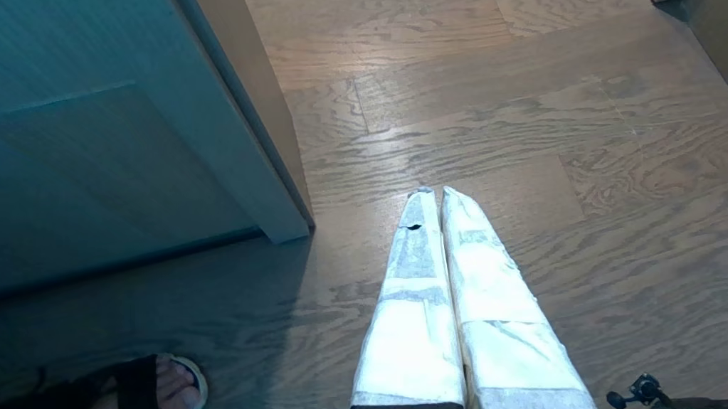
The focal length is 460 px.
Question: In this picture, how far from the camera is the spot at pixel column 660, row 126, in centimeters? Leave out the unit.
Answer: 79.6

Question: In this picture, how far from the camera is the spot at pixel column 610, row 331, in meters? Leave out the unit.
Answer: 0.664

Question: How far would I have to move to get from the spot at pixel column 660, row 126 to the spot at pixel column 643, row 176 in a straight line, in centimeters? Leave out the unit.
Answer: 11.2

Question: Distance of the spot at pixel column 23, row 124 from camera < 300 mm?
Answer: nope

